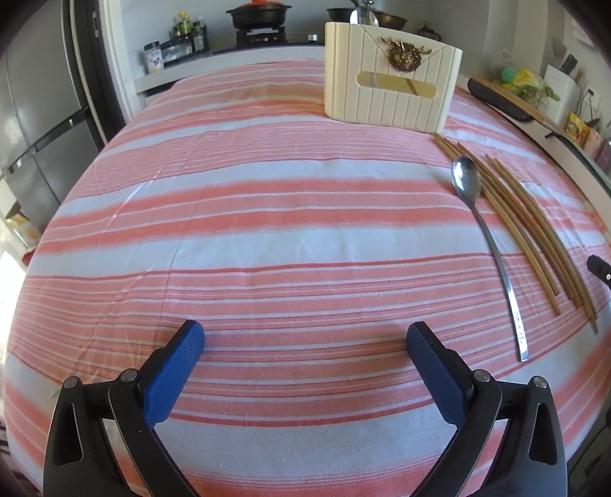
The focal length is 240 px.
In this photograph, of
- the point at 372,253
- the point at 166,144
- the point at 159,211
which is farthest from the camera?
the point at 166,144

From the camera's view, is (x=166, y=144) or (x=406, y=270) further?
(x=166, y=144)

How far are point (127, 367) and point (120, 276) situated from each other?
6.4cm

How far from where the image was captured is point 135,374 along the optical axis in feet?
0.20

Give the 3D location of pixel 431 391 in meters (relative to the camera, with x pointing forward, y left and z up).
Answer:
(0.074, -0.050, -0.056)

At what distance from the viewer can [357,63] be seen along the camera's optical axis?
20.0 cm

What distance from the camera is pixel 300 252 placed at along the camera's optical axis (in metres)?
0.14

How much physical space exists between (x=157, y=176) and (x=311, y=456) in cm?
24.4

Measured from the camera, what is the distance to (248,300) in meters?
0.12

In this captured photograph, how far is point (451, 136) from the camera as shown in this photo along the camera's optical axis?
0.26m

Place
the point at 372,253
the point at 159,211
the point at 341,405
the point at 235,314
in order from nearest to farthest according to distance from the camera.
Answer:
the point at 341,405 → the point at 235,314 → the point at 372,253 → the point at 159,211

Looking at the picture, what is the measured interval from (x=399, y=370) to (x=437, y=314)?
38 millimetres

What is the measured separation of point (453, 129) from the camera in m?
0.28

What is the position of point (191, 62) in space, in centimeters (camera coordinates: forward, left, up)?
(49.4, 32.9, 54.6)

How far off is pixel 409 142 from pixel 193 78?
0.62 meters

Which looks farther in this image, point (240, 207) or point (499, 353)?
point (240, 207)

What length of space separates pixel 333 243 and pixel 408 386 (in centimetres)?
9.0

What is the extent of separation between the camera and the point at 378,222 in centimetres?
15.5

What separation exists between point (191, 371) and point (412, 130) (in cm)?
32.1

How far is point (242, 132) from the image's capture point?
0.24 m

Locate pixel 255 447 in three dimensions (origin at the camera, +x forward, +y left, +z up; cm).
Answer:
(7.4, 2.1, -8.3)

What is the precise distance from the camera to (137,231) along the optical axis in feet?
0.49

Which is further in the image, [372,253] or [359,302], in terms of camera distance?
[372,253]
